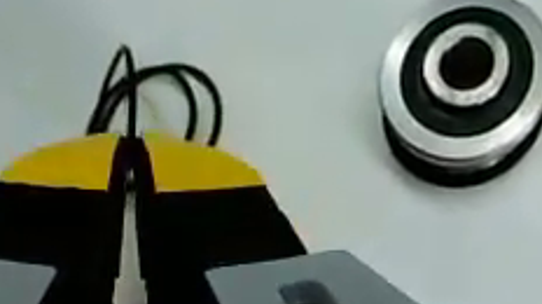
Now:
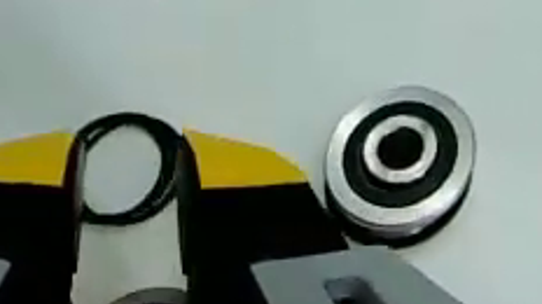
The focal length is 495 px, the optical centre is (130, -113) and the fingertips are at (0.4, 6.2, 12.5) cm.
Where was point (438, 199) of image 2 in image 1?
[518, 120]
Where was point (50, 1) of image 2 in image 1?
out of view
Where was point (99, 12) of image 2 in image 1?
out of view
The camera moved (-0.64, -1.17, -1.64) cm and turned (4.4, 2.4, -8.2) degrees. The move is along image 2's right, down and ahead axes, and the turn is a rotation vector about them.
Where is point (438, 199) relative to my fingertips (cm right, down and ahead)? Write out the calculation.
In image 1: (518, 120)
Lens distortion: too large to triangulate
Depth: about 8.5 cm
Right of the camera: about 7.5 cm
Down from the camera: about 7.6 cm
Offset = (right, down, depth) - fingertips = (7.5, 7.6, 8.5) - (0.4, 6.2, 12.5) = (7.1, 1.4, -4.0) cm
Is that point where the fingertips would close? no
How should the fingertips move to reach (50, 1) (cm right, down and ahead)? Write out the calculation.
In image 1: out of view, so can't triangulate
Depth: about 26.0 cm
Right of the camera = (x - centre x) * depth / focal length = (50 - 130) * 26.0 / 495 = -4.2 cm
Down from the camera = (y - centre y) * depth / focal length = (1 - (-113)) * 26.0 / 495 = 6.0 cm
Offset = (right, down, depth) - fingertips = (-4.2, 6.0, 26.0) - (0.4, 6.2, 12.5) = (-4.6, -0.2, 13.5) cm
Is that point where the fingertips would close? no
